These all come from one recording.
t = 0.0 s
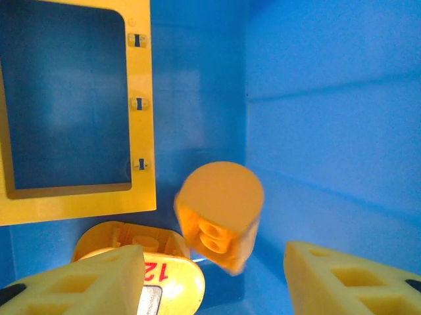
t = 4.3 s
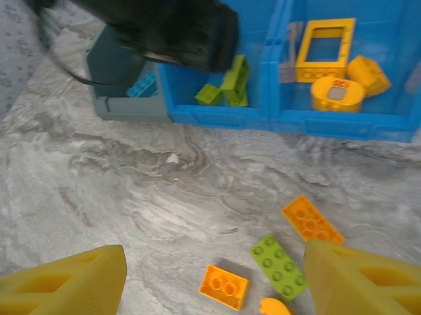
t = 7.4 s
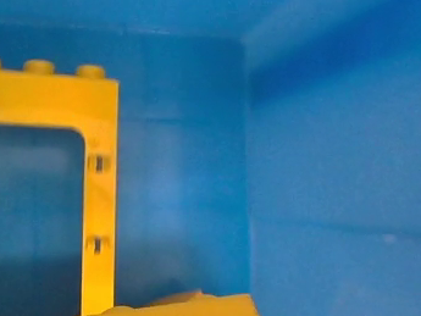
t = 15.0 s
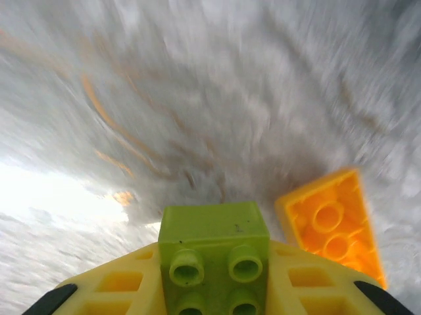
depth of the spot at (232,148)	11.1 centimetres
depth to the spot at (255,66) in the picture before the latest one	18.8 centimetres
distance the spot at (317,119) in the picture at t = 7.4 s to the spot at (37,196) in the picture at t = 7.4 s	9.7 centimetres
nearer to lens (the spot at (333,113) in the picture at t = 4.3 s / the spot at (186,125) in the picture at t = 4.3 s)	the spot at (333,113) in the picture at t = 4.3 s
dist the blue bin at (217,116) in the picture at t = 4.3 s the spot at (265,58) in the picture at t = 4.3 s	10.2 centimetres
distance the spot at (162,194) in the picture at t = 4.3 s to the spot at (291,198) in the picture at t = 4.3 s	18.3 centimetres
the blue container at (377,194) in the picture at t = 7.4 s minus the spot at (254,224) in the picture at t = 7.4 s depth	-6.2 centimetres
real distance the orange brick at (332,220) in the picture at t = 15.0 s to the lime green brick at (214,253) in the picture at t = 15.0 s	5.6 centimetres
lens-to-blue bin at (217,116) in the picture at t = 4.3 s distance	35.3 centimetres
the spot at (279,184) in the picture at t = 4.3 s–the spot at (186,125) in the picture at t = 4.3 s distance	18.6 centimetres
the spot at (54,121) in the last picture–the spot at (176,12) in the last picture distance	6.2 centimetres
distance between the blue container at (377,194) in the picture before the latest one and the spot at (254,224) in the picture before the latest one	7.0 centimetres
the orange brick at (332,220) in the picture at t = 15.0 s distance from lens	10.3 centimetres
